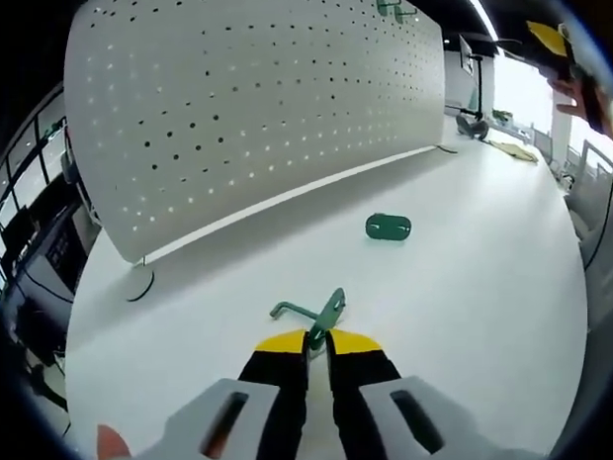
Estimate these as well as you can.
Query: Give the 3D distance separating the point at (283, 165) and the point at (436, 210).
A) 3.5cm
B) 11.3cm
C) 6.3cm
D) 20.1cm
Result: D) 20.1cm
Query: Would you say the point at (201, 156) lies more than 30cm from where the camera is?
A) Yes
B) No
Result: B) No
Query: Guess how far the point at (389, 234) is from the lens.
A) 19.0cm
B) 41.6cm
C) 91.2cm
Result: A) 19.0cm
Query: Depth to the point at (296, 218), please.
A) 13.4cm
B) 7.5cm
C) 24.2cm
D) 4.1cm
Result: C) 24.2cm
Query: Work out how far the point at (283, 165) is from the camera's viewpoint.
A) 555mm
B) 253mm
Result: B) 253mm
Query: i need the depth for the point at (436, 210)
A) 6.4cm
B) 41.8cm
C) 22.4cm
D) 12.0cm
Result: C) 22.4cm
